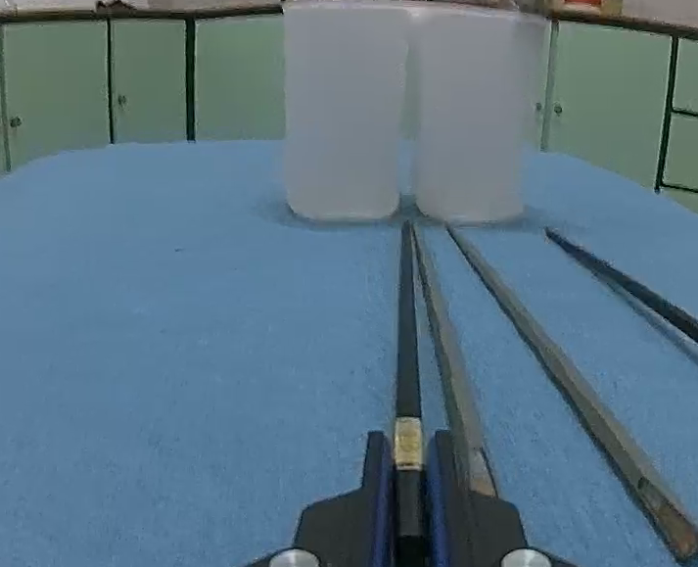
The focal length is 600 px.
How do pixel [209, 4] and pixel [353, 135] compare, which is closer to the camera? Pixel [353, 135].
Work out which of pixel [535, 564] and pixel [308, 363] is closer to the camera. Pixel [535, 564].
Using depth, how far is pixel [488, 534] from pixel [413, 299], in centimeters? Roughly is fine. ~13 centimeters.
